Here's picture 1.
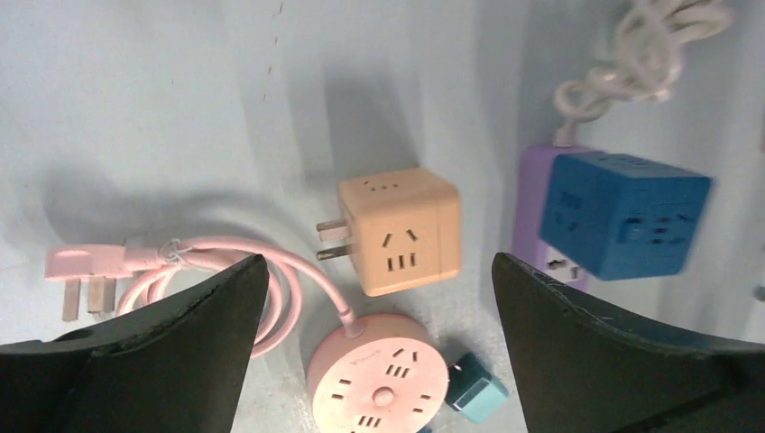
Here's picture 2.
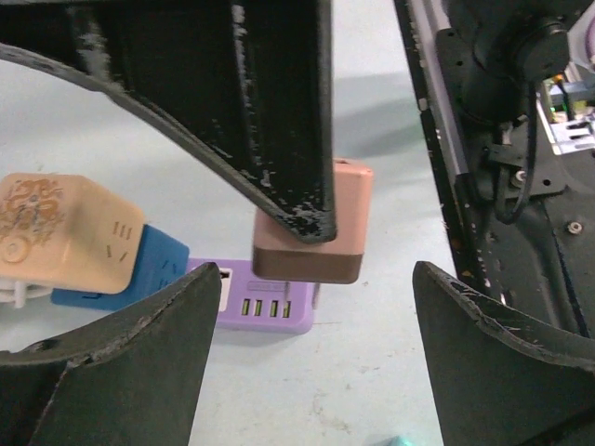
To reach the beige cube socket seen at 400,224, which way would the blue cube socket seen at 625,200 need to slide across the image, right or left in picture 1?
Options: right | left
left
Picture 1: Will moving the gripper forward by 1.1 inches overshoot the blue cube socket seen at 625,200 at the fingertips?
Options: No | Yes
No
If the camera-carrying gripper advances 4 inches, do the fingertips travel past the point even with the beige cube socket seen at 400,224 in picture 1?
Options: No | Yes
Yes
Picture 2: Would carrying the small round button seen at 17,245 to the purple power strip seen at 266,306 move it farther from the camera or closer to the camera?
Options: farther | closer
farther
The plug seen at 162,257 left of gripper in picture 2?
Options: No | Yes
Yes
